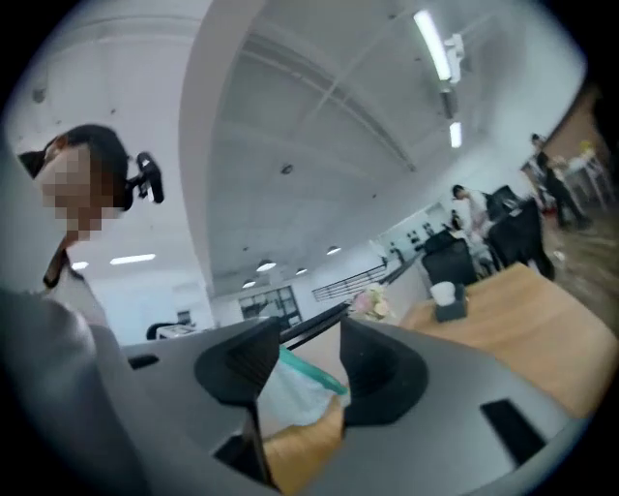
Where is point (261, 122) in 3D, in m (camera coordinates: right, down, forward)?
(-0.743, -1.909, 1.805)

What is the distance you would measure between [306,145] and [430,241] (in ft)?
8.642

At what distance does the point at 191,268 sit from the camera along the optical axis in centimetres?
401.5

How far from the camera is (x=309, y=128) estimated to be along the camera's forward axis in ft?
7.112

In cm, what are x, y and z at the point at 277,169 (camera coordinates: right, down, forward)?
(-68.2, -160.9, 282.3)

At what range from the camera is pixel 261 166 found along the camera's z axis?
260.8 centimetres

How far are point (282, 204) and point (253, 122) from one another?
241.2 centimetres

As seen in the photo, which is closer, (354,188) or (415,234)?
(354,188)

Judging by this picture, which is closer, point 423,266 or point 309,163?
point 423,266

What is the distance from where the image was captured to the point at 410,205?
452.3 cm

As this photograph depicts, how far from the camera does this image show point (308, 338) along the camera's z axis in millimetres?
433

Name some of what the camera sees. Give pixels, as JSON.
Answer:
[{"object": "pouch", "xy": [295, 387]}]

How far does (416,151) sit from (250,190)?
4.770 meters

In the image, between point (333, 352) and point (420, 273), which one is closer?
point (333, 352)

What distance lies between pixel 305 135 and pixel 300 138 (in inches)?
4.06

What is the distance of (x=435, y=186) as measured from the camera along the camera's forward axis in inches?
147.72

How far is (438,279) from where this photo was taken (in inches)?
47.97

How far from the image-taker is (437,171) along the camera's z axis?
358.6 centimetres
